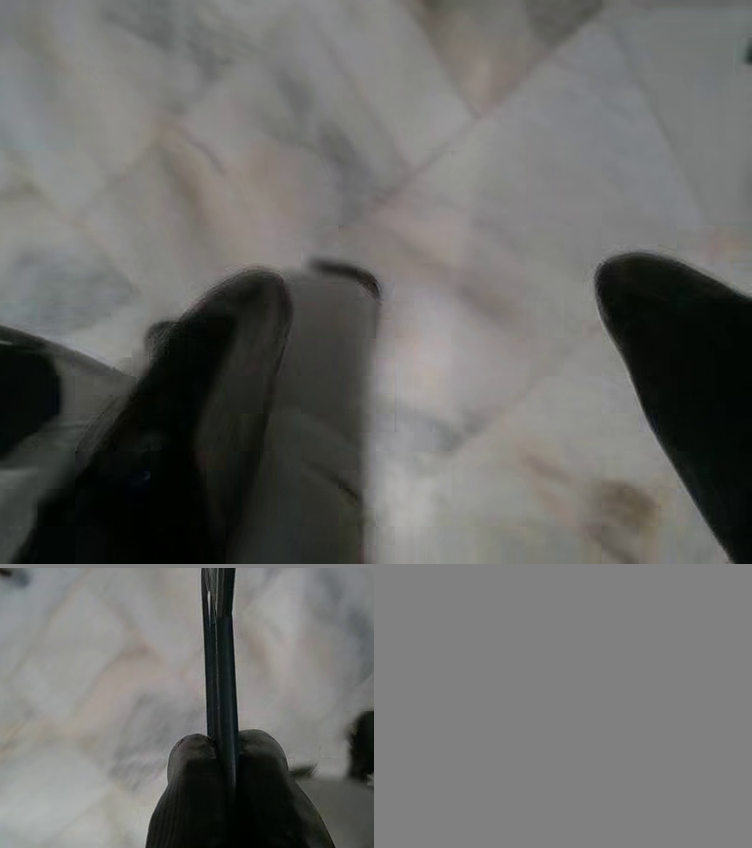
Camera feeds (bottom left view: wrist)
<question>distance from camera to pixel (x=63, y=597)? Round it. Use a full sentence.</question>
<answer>From the lens, pixel (x=63, y=597) is about 65 cm away.</answer>
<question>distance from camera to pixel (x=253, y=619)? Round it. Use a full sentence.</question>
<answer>From the lens, pixel (x=253, y=619) is about 63 cm away.</answer>
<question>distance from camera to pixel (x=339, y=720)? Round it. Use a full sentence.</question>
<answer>From the lens, pixel (x=339, y=720) is about 62 cm away.</answer>
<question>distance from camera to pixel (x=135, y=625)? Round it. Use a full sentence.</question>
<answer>From the lens, pixel (x=135, y=625) is about 64 cm away.</answer>
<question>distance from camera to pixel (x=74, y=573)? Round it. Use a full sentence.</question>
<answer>From the lens, pixel (x=74, y=573) is about 65 cm away.</answer>
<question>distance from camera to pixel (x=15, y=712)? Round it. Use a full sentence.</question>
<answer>From the lens, pixel (x=15, y=712) is about 65 cm away.</answer>
